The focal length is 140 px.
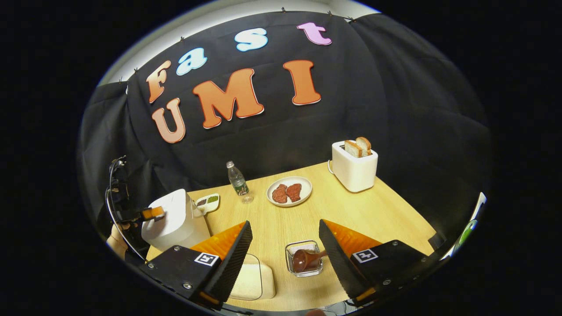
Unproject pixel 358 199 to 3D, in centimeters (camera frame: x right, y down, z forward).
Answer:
(26.5, 15.4, 42.4)

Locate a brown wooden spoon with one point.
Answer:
(305,259)

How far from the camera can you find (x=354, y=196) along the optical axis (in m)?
0.446

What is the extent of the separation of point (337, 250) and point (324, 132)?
2.440 ft

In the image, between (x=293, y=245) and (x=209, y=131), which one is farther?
(x=209, y=131)

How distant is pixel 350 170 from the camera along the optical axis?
0.442m

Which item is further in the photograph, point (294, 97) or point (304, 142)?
point (304, 142)

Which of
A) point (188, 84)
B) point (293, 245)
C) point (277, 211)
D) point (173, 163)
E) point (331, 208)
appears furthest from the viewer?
point (173, 163)

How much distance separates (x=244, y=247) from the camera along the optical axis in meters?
0.105

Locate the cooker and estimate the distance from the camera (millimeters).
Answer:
(176, 221), 259 millimeters

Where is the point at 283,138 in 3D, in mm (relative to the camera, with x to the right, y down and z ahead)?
(2, -138, 752)

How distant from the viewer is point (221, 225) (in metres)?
0.456

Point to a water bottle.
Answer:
(237, 180)

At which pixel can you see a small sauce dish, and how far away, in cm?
[207,202], 61.6 cm

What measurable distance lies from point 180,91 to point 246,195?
79.3 centimetres

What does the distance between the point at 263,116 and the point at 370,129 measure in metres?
0.664

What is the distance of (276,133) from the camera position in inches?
29.06

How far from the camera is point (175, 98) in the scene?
579 millimetres

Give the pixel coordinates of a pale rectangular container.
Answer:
(253, 280)

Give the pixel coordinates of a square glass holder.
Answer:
(290, 248)

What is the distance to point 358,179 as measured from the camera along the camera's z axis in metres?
0.432

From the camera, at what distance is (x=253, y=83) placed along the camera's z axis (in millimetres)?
607

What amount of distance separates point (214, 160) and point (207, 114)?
317 mm
